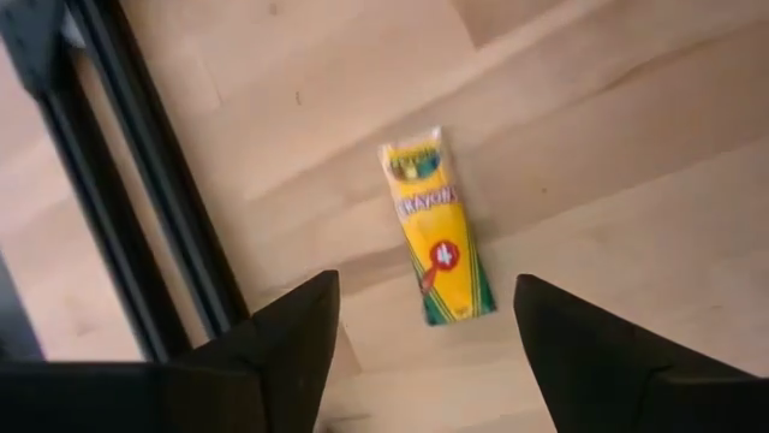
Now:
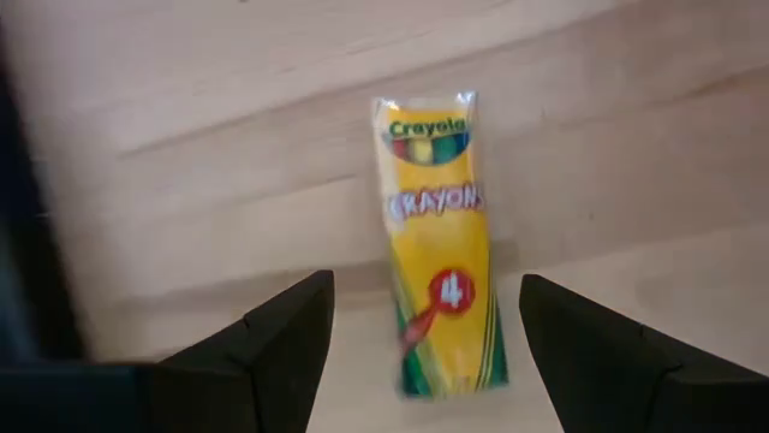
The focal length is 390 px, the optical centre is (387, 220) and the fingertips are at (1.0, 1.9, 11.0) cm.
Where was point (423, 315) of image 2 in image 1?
[428, 273]
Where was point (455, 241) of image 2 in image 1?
[441, 223]
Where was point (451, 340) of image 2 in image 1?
[449, 286]
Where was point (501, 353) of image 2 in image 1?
[487, 289]
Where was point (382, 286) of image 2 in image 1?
[408, 260]
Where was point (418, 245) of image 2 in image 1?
[419, 230]
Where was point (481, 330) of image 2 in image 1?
[468, 276]
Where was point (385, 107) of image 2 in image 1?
[385, 151]
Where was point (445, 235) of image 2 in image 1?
[433, 221]
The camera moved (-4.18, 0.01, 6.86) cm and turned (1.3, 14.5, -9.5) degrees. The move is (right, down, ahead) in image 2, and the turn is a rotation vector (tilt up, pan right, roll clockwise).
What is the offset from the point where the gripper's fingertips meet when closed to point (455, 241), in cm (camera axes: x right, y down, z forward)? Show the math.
Same point in image 1: (441, 223)
Lens distortion: small
Without the rotation = (441, 223) rotated by (-1.3, -14.5, 9.5) degrees = (340, 232)
Parallax in x = 340 - 455 = -115 px
Pixels from centre = 340 - 387 = -47 px
Depth = (focal length * move right - pixels from centre * move ahead) / parallax = (390 * (-4.18) - (-47) * 6.86) / (-115) = (-1630.2 - (-322.42)) / (-115) = -1307.78 / (-115) = 11.4 cm
Right of the camera = (x - centre x) * depth / focal length = (455 - 387) * 11.4 / 390 = 2.0 cm
Down from the camera = (y - centre y) * depth / focal length = (241 - 220) * 11.4 / 390 = 0.6 cm
From the fingertips = (right, down, depth) - fingertips = (2.0, 0.6, 11.4) - (1.0, 1.9, 11.0) = (1.0, -1.3, 0.4) cm
Would the fingertips close on that exact spot? maybe
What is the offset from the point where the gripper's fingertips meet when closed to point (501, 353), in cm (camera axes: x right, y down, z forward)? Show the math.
Same point in image 1: (487, 289)
Lens distortion: small
Without the rotation = (487, 289) rotated by (-1.3, -14.5, 9.5) degrees = (374, 303)
Parallax in x = 374 - 501 = -127 px
Pixels from centre = 374 - 387 = -13 px
Depth = (focal length * move right - pixels from centre * move ahead) / parallax = (390 * (-4.18) - (-13) * 6.86) / (-127) = (-1630.2 - (-89.18)) / (-127) = -1541.02 / (-127) = 12.1 cm
Right of the camera = (x - centre x) * depth / focal length = (501 - 387) * 12.1 / 390 = 3.5 cm
Down from the camera = (y - centre y) * depth / focal length = (353 - 220) * 12.1 / 390 = 4.1 cm
From the fingertips = (right, down, depth) - fingertips = (3.5, 4.1, 12.1) - (1.0, 1.9, 11.0) = (2.5, 2.2, 1.1) cm
Would the fingertips close on that exact spot? no
